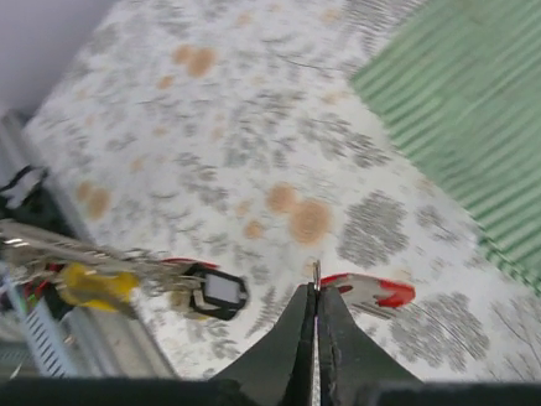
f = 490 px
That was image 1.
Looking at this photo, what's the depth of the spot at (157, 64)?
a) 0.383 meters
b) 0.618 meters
b)
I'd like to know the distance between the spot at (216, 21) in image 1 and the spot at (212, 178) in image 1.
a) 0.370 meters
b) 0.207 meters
b)
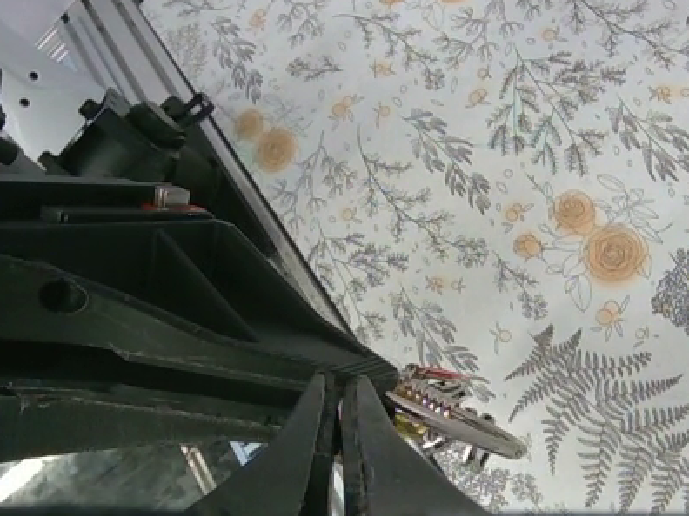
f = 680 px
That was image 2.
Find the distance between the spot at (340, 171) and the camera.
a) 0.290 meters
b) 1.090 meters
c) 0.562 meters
c)
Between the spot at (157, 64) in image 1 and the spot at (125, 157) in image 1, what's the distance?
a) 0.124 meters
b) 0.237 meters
a)
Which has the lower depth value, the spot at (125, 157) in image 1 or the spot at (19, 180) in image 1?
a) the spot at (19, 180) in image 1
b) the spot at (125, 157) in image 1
b)
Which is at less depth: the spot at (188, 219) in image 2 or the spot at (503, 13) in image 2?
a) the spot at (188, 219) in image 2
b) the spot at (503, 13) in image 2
a)
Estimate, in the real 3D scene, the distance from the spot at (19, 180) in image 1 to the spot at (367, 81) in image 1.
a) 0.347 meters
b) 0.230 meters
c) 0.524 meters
c)
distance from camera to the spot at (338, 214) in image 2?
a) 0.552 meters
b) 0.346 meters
a)
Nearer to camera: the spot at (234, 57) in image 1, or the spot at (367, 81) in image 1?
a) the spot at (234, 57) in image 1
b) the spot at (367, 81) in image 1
b)
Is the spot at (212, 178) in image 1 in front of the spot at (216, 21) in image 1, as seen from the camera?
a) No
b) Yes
b)
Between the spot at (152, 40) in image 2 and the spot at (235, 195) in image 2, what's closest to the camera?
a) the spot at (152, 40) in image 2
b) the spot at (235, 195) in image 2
b)
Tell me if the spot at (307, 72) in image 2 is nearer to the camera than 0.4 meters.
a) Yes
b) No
b)
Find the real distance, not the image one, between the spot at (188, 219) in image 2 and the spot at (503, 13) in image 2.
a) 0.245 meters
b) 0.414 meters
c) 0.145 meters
b)
